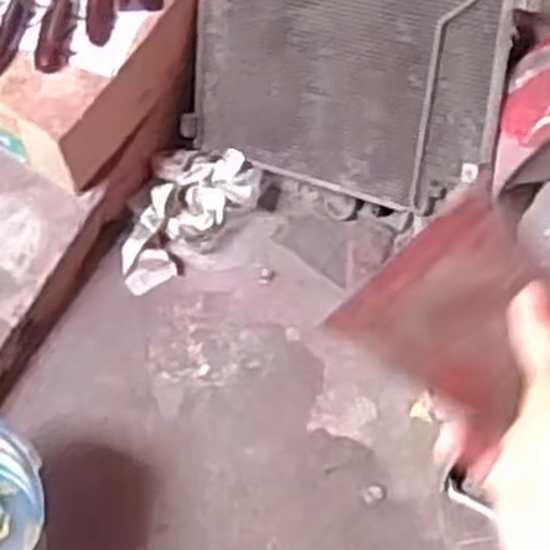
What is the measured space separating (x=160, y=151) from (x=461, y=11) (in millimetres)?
604

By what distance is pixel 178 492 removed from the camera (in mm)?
1470

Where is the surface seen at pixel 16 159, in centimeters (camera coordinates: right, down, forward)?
(-40.8, -18.5, 152.2)

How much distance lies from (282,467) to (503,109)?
0.62 meters

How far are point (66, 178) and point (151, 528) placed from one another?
533mm

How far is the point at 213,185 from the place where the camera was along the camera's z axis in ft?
5.42

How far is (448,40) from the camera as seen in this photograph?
133.3cm

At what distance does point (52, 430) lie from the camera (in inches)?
59.38

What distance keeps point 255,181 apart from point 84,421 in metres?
0.48

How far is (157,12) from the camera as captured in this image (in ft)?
4.86

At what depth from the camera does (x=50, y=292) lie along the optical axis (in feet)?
5.04

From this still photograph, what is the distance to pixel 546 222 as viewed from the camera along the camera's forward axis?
1.26 m

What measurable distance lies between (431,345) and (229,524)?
102.0 cm

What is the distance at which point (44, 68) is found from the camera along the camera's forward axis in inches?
56.37

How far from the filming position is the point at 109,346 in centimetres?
158.0

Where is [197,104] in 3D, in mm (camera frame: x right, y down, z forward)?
(-133, -292, 1635)

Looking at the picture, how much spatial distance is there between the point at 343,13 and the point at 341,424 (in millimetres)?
619

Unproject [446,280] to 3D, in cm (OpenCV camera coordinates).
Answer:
(8.9, 0.2, 50.3)
